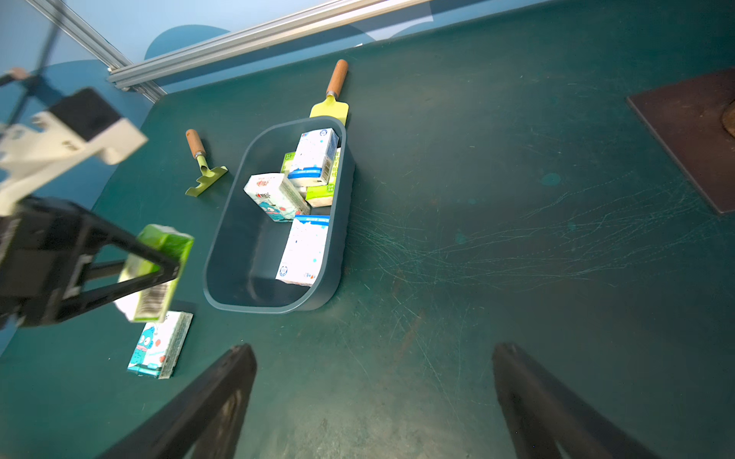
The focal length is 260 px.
[request] To place a cup beside the green tissue packet @ (162, 242) on the side away from the yellow-green toy spade @ (330, 107), should it go left or right of the green tissue packet @ (162, 242) in the image?
1: right 2: left
[reply] 2
[request] If the green tissue packet @ (162, 242) slides right in the image, does the sideways gap between it and the yellow-green toy spade @ (330, 107) get smaller?
1: no 2: yes
[reply] 2
[request] In a y-up frame laid over the photo, is the y component of the offset vector from the green tissue packet @ (162, 242) toward the yellow-green toy spade @ (330, 107) positive or negative?
1: negative 2: positive
[reply] 2
